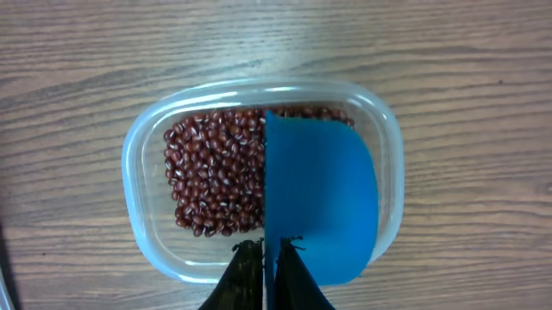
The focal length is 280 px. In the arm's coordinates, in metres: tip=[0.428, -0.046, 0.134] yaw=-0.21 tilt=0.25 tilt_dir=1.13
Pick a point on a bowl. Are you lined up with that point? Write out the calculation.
Bowl: pixel (192, 258)
Spot straight below the gripper: (265, 176)
Error right in the picture ≈ -0.064 m
Error up in the picture ≈ -0.084 m
Picture right, in the arm's axes = (cos(yaw), sin(yaw)) = (cos(-0.21), sin(-0.21)) = (0.978, -0.208)
Picture up, in the arm's axes = (-sin(yaw), cos(yaw)) = (0.208, 0.978)
Move = error right · picture right + error up · picture up = -0.064 · (0.978, -0.208) + (-0.084) · (0.208, 0.978) = (-0.080, -0.069) m
Goal = tip + move = (0.428, -0.046) + (-0.080, -0.069) = (0.348, -0.115) m
Distance to move = √((-0.080)² + (-0.069)²) = 0.106 m
Lined up (within 0.02 m)? 0.106 ≥ 0.02, so no
